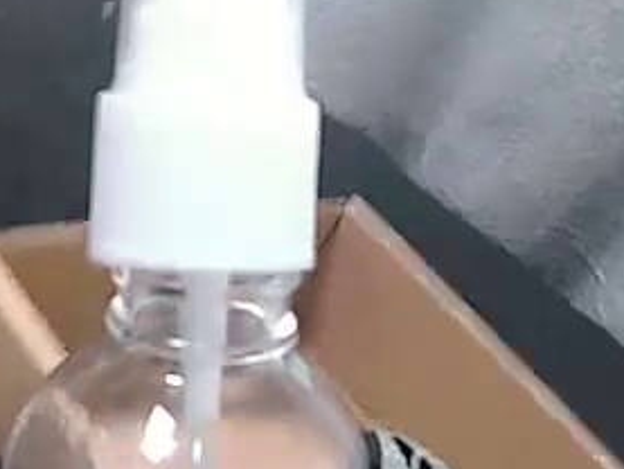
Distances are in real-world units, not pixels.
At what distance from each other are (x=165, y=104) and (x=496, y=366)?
23.3 centimetres

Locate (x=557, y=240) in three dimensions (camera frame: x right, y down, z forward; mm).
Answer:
(161, 5, 701)

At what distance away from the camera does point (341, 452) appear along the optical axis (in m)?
0.113

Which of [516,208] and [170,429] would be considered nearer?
[170,429]

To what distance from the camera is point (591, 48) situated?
0.642 meters

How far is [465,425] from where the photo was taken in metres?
0.325

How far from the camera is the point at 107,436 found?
10.4 cm

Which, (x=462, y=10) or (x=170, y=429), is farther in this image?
(x=462, y=10)

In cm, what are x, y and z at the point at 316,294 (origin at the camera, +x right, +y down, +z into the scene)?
(0.2, 2.0, 34.7)

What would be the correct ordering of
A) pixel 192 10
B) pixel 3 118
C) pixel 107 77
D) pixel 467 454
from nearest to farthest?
1. pixel 192 10
2. pixel 467 454
3. pixel 3 118
4. pixel 107 77

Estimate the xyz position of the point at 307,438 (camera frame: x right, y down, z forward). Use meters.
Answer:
(0.000, 0.022, 0.109)

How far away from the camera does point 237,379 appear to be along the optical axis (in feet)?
0.350

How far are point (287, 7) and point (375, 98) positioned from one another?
1.962 feet

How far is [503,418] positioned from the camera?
1.042 ft

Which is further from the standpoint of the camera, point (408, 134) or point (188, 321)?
point (408, 134)

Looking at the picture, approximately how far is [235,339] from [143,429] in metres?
0.014

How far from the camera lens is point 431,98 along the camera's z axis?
2.248ft

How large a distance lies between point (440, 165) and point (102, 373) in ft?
1.989

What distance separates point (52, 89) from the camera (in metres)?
0.446

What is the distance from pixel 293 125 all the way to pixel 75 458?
0.135 feet

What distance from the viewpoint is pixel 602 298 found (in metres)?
0.697

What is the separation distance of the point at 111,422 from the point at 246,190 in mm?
28

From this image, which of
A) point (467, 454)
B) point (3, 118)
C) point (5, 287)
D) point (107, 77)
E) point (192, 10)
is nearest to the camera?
point (192, 10)
